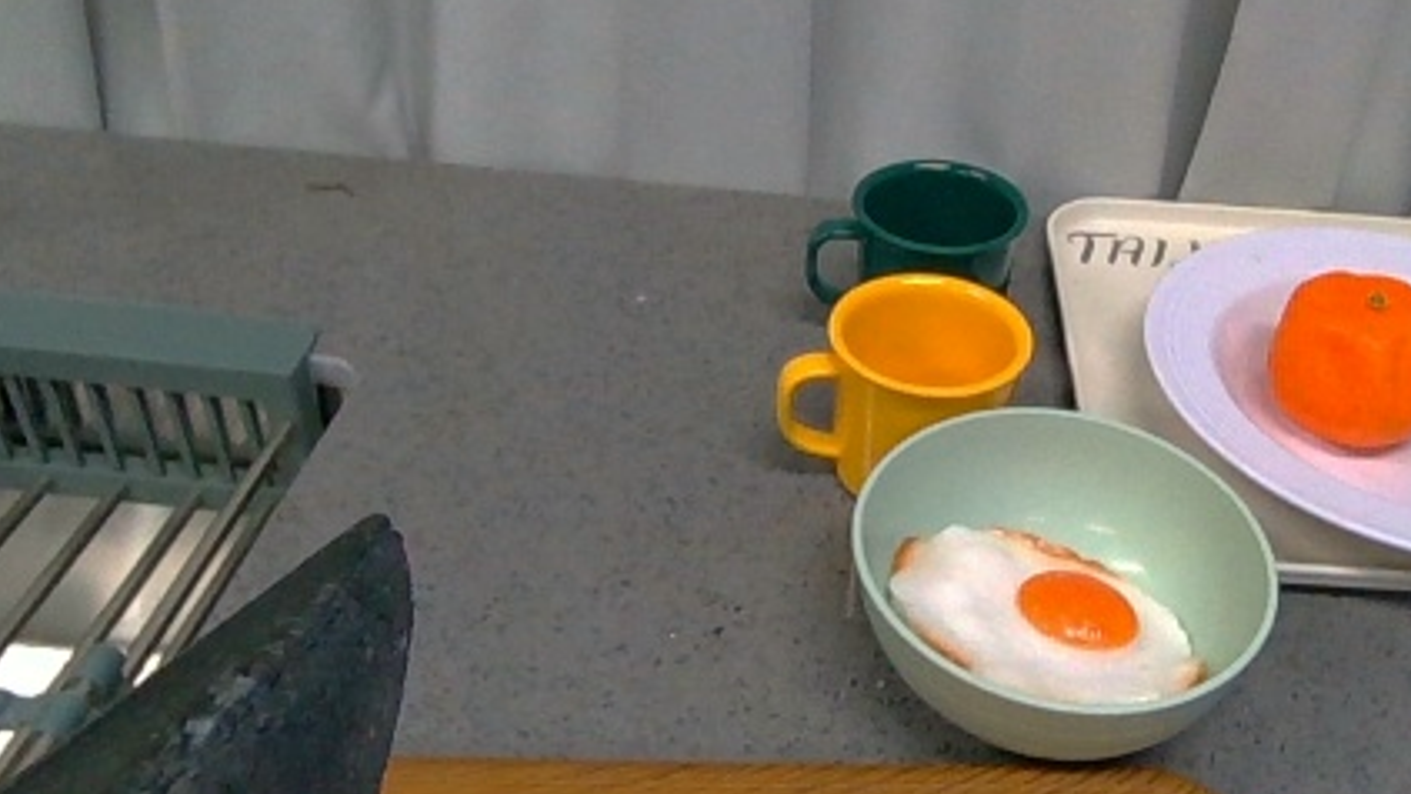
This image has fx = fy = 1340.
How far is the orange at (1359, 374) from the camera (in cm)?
55.0
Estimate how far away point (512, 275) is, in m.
0.647
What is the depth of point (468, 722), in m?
0.421
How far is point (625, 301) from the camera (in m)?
0.631
